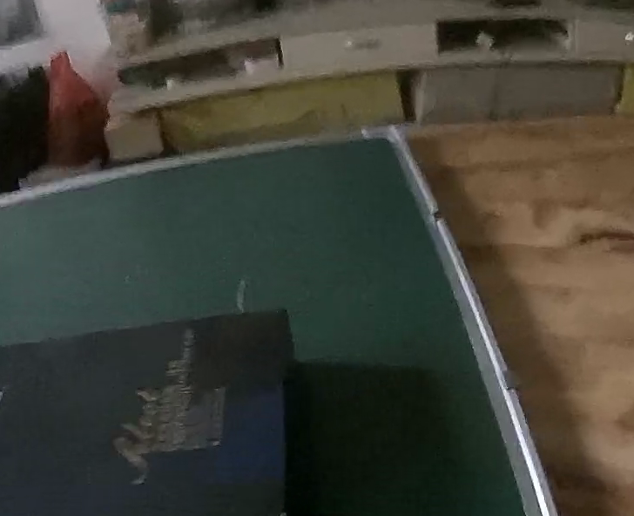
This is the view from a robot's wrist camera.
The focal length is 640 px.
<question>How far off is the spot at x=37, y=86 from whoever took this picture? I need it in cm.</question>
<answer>Depth: 190.3 cm.</answer>
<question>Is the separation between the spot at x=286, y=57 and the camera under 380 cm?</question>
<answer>Yes</answer>
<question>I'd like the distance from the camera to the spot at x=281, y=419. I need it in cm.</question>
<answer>Somewhere near 32.8 cm.</answer>
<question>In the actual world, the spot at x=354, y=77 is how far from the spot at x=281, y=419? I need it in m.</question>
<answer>Around 1.703 m.</answer>
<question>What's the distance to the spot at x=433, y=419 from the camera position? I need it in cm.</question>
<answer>It's 38.0 cm away.</answer>
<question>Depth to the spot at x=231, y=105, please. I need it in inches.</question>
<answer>Depth: 75.5 in.</answer>
